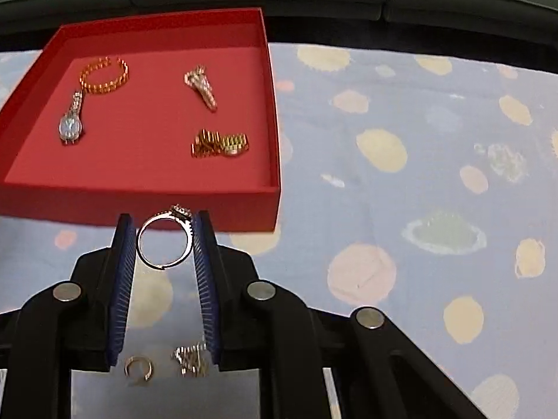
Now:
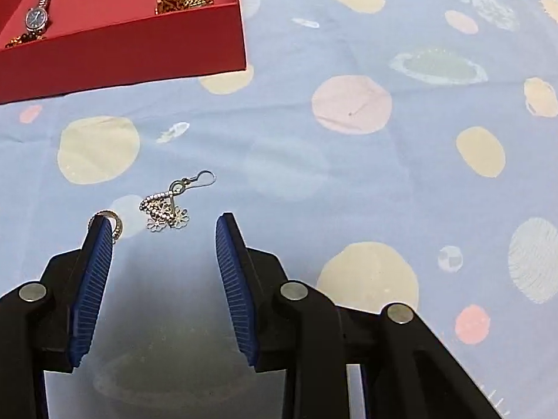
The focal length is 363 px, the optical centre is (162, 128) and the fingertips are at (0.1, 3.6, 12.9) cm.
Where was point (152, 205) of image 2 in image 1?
[182, 356]
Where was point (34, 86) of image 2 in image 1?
[70, 214]
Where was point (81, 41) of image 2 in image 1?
[125, 194]
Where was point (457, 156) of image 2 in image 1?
[442, 324]
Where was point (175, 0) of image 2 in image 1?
[213, 143]
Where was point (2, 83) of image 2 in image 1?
[36, 204]
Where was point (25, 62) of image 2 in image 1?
[65, 197]
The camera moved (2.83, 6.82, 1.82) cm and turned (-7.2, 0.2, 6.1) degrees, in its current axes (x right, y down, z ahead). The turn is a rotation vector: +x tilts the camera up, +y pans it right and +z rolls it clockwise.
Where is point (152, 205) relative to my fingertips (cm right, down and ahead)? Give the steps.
Same point in image 1: (182, 356)
Lens distortion: too large to triangulate
Depth ≈ 17.7 cm
Right of the camera = (x - centre x) × depth / focal length = (152 - 162) × 17.7 / 363 = -0.5 cm
Down from the camera = (y - centre y) × depth / focal length = (205 - 128) × 17.7 / 363 = 3.8 cm
Offset = (right, down, depth) - fingertips = (-0.5, 3.8, 17.7) - (0.1, 3.6, 12.9) = (-0.6, 0.2, 4.8) cm
If I closed now, would that point be between the fingertips? no
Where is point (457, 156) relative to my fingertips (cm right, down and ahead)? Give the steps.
Same point in image 1: (442, 324)
Lens distortion: too large to triangulate
Depth ≈ 14.3 cm
Right of the camera ≈ 15.5 cm
Down from the camera ≈ 1.4 cm
Offset = (right, down, depth) - fingertips = (15.5, 1.4, 14.3) - (0.1, 3.6, 12.9) = (15.4, -2.2, 1.4) cm
If I closed now, would that point be between the fingertips? no
